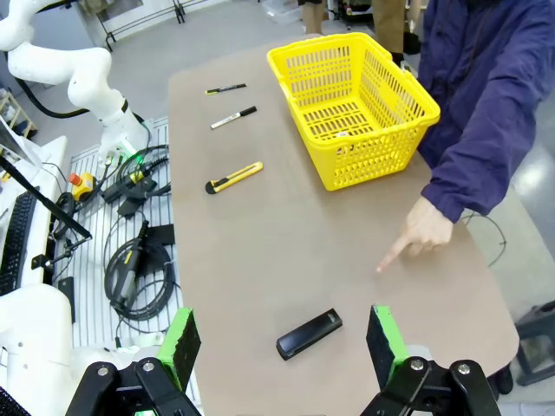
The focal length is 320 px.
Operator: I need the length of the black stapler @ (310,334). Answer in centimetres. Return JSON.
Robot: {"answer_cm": 11.9}
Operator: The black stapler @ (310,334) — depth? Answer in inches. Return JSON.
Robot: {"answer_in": 19.5}
